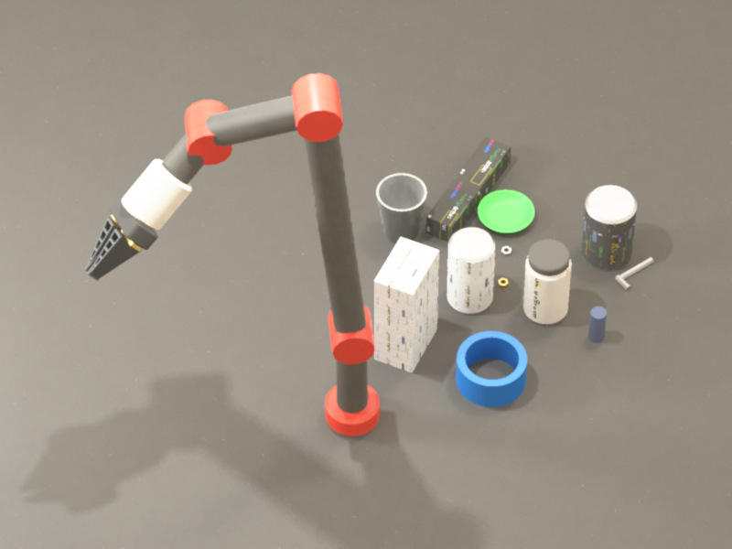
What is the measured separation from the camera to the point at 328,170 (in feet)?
12.449

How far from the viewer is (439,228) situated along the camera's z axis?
441.6 centimetres

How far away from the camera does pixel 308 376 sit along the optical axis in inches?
168.21

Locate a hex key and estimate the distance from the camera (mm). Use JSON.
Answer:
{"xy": [631, 272], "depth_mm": 4385}

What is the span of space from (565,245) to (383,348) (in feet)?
0.965

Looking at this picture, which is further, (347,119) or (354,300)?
(347,119)

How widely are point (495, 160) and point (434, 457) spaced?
0.528m

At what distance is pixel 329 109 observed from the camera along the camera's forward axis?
12.139ft

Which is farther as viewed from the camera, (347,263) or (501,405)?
(501,405)

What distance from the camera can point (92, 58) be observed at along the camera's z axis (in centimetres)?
467.4

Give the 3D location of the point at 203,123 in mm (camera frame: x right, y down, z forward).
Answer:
(-208, -194, 3871)

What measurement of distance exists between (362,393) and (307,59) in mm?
716

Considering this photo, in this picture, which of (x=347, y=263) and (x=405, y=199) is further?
(x=405, y=199)

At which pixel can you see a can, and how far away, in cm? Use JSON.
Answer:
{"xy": [470, 270], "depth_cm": 426.4}

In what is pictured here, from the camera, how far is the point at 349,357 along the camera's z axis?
4074 millimetres

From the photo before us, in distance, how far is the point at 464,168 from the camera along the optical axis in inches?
176.06

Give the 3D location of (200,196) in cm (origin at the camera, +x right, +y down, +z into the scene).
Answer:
(-24.6, -11.6, 449.1)

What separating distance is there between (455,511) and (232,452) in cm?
32.3

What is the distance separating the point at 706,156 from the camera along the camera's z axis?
14.886 feet
